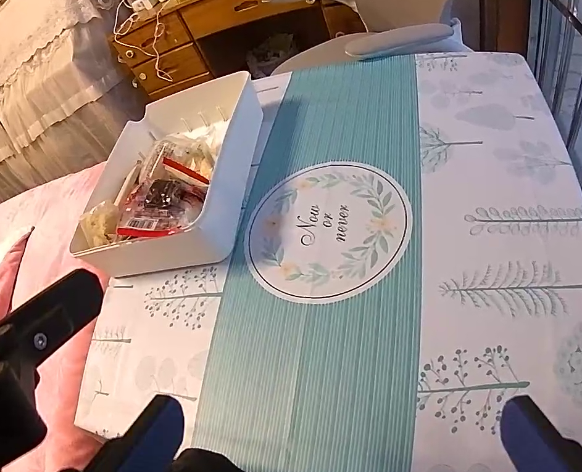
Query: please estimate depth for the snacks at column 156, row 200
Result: 42.5 centimetres
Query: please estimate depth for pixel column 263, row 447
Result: 32.5 centimetres
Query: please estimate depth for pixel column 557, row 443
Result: 6.5 centimetres
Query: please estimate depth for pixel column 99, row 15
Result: 126.8 centimetres
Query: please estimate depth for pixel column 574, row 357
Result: 26.5 centimetres
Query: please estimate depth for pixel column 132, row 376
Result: 42.5 centimetres
